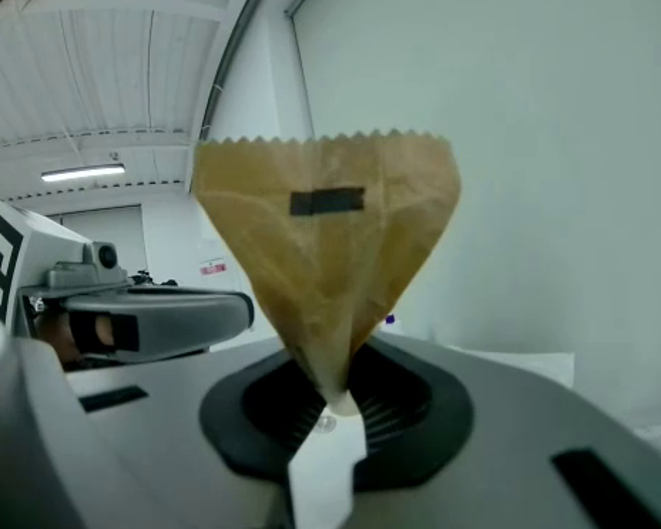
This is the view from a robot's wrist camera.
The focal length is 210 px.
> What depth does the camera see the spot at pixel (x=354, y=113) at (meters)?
0.622m.
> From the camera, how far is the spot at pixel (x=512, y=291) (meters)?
0.407m.
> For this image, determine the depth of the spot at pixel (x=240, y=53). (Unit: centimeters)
97.3cm.
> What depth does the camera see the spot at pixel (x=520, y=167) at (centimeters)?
32.0cm.
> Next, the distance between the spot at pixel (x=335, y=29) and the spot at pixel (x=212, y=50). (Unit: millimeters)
1023mm.
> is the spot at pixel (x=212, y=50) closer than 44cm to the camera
No.
